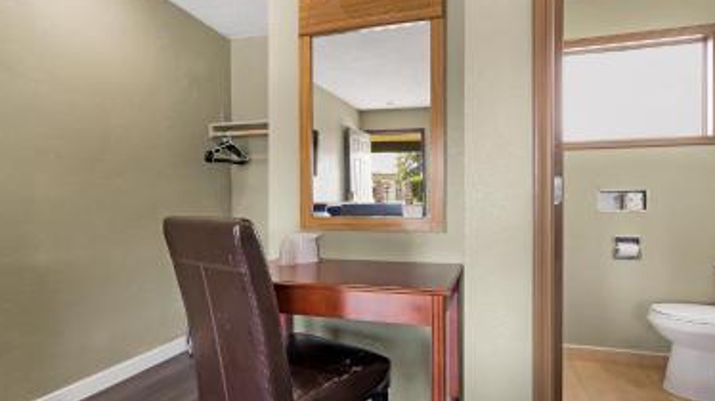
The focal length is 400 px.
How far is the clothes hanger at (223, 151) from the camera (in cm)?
312.6
